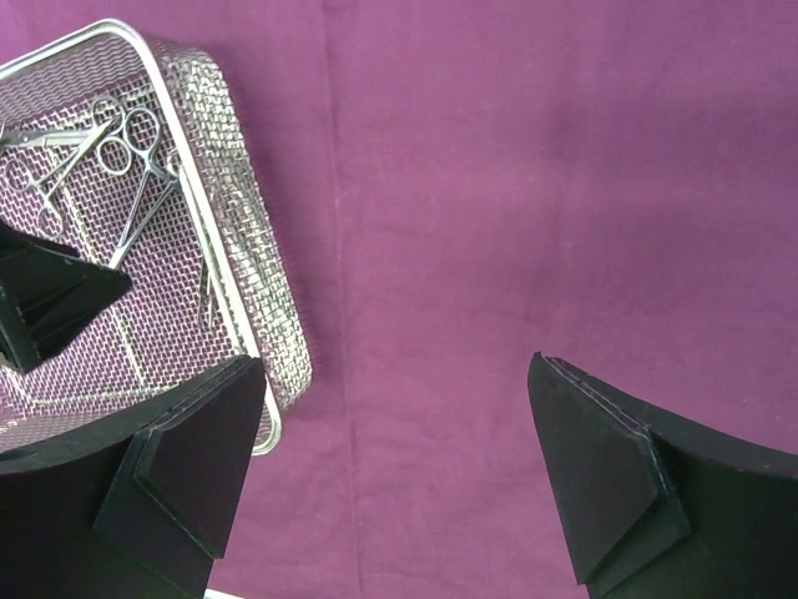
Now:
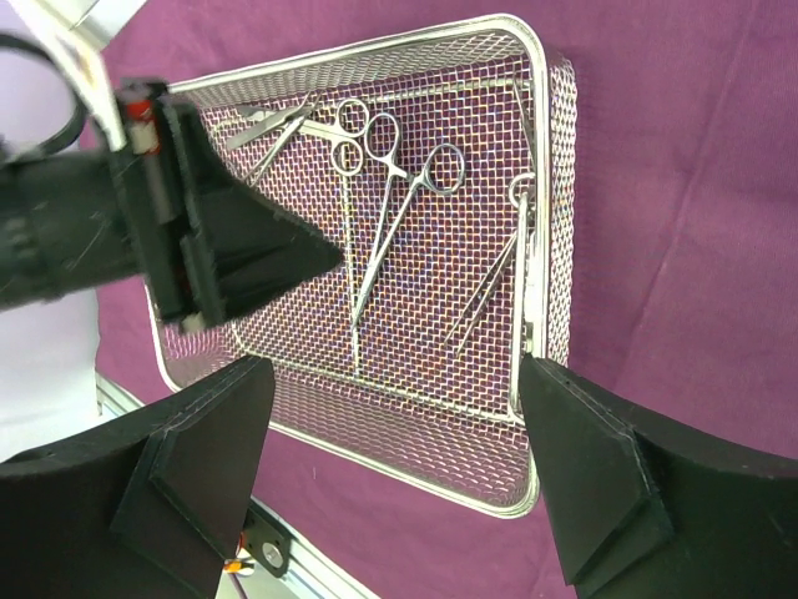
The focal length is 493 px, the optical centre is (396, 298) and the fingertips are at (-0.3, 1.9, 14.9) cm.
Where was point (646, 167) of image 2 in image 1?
[298, 126]
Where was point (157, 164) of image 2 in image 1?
out of view
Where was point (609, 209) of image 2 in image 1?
[285, 168]
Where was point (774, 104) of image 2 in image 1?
[360, 56]
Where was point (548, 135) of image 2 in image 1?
[176, 116]
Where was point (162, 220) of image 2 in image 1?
out of view
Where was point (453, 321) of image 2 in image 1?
[200, 300]
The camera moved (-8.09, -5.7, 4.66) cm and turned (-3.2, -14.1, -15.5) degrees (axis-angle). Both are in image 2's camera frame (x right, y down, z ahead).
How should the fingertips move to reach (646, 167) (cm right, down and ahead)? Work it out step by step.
Match in image 1: (298, 126)
Lens distortion: small
Corrected for the turn = (298, 126) rotated by (3.2, 14.1, 15.5) degrees = (472, 92)
Disparity in x = 472 − 646 = -174 px
Pixels from centre = 472 − 396 = 76 px
Depth = (focal length × move right − pixels from centre × move ahead) / disparity = (493 × (-8.09) − 76 × 4.66) / (-174) = (-3988.37 − 354.16) / (-174) = -4342.53 / (-174) = 25.0 cm
Right of the camera ≈ 12.9 cm
Down from the camera ≈ -6.7 cm
Offset = (right, down, depth) − fingertips = (12.9, -6.7, 25.0) − (-0.3, 1.9, 14.9) = (13.2, -8.6, 10.1) cm
Between the fingers? no
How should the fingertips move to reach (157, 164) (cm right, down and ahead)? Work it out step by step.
Match in image 1: out of view, so can't triangulate
Estimated depth ≈ 18.6 cm
Right of the camera = (x − centre x) × depth / focal length = (157 − 396) × 18.6 / 493 = -9.0 cm
Down from the camera = (y − centre y) × depth / focal length = (164 − 298) × 18.6 / 493 = -5.1 cm
Offset = (right, down, depth) − fingertips = (-9.0, -5.1, 18.6) − (-0.3, 1.9, 14.9) = (-8.7, -7.0, 3.7) cm
Between the fingers? no
